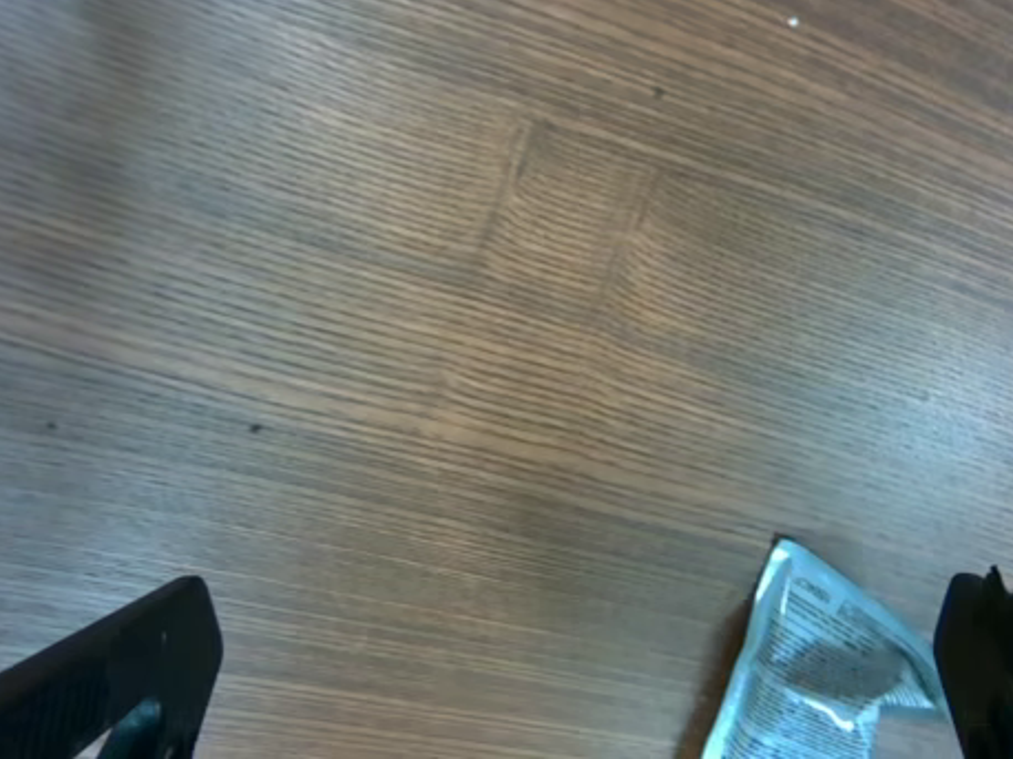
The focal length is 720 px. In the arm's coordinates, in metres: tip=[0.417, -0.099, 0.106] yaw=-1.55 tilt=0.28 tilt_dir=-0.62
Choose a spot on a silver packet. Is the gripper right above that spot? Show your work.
Silver packet: pixel (837, 667)
Spot straight below the gripper: (510, 384)
Offset right in the image ≈ 0.105 m
Offset up in the image ≈ -0.096 m
Image right, in the arm's axes = (cos(yaw), sin(yaw)) = (cos(-1.55), sin(-1.55)) = (0.021, -1.000)
Image up, in the arm's axes = (-sin(yaw), cos(yaw)) = (1.000, 0.021)
Move = offset right × image right + offset up × image up = 0.105 × (0.021, -1.000) + (-0.096) × (1.000, 0.021) = (-0.094, -0.107) m
Target = tip + move = (0.417, -0.099) + (-0.094, -0.107) = (0.323, -0.206) m
Distance to move = √((-0.094)² + (-0.107)²) = 0.142 m
Lined up (within 0.02 m)? 0.142 ≥ 0.02, so no
